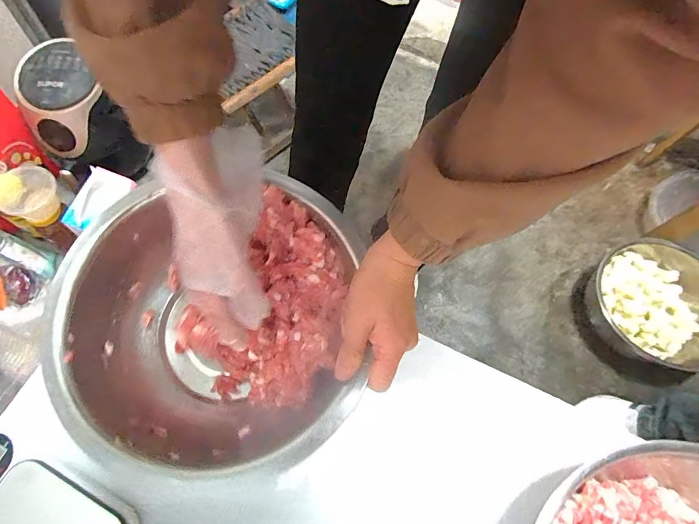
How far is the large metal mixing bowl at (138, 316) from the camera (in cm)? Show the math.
Edges: (43, 374), (364, 374)
Real size: about 30.9 cm
Size in pixels = 364 - 43 = 321 px
Focal length: about 400 px
Distance = focal length * real size / size in pixels = 400 * 30.9 / 321 = 38.5 cm
